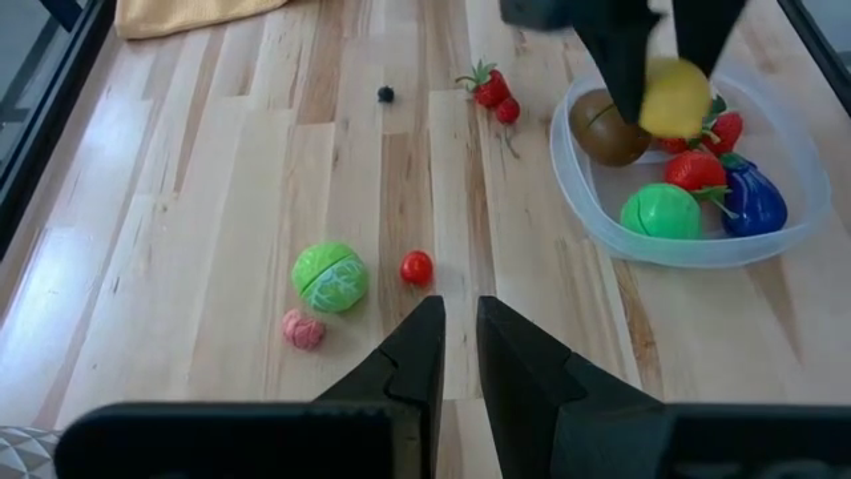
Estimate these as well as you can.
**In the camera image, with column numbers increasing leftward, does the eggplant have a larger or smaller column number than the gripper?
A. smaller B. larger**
A

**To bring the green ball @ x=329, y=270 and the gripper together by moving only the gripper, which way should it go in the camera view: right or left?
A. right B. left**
B

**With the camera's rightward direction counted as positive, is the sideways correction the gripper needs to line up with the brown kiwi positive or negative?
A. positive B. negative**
A

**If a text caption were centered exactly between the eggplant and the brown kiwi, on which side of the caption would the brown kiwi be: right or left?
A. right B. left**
B

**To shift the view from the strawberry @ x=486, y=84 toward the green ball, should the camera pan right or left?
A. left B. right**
A

